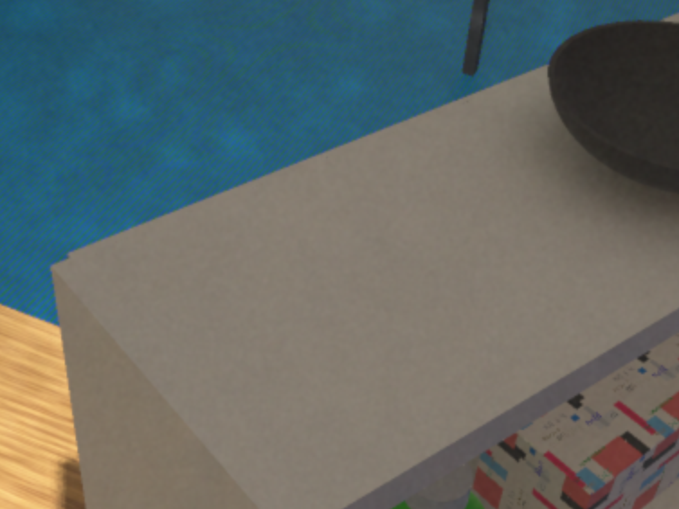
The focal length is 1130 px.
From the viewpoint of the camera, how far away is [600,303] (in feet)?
1.455

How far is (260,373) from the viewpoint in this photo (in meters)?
0.403

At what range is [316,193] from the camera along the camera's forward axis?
0.485 m

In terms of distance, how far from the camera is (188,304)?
427 millimetres

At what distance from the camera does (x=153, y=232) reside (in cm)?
45.8

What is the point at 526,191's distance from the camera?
0.496 meters

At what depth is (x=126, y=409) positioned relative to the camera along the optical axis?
0.429 metres

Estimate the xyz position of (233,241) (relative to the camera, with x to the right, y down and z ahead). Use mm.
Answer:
(-43, -5, 457)

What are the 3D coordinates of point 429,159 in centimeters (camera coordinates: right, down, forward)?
(4.1, -4.3, 51.0)

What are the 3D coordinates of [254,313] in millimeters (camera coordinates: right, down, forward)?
(-32, 22, 426)

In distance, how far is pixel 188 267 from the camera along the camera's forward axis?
17.47 inches

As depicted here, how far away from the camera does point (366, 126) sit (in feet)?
9.397
